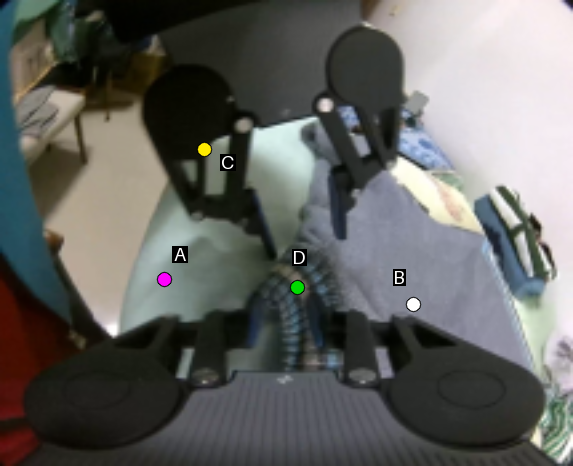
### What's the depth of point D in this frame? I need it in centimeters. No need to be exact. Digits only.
15

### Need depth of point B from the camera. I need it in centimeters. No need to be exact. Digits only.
22

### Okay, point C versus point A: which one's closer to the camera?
point C

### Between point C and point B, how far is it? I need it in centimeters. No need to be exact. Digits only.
21

